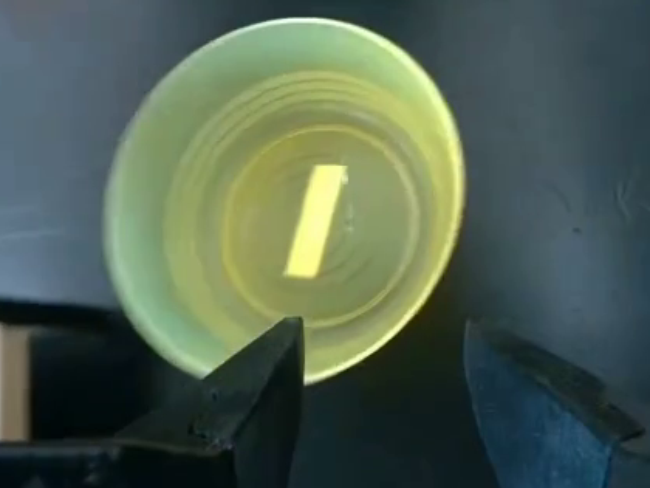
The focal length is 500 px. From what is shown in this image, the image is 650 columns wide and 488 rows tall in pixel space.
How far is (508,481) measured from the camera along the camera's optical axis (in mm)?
83

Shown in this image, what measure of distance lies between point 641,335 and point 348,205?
4.48 inches

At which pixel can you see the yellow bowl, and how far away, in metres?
[287, 219], 0.209 metres

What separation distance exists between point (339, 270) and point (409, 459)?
0.075 m

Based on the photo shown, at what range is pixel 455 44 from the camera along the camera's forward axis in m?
0.201

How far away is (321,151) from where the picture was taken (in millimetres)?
209

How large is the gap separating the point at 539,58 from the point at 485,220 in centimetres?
6.7

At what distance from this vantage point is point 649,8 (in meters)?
0.181

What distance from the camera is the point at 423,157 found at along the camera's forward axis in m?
0.187

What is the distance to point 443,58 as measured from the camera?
0.202m

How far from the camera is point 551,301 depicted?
6.86 inches

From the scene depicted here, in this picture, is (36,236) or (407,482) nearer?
(407,482)

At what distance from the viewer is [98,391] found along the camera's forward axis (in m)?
0.224

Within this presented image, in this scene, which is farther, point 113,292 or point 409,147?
point 113,292

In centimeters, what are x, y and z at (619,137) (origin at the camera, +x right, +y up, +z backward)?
(10.6, 3.8, -17.6)

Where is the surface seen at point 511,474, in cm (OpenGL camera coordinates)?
(3.1, -3.9, -8.2)

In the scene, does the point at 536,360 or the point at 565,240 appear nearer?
the point at 536,360
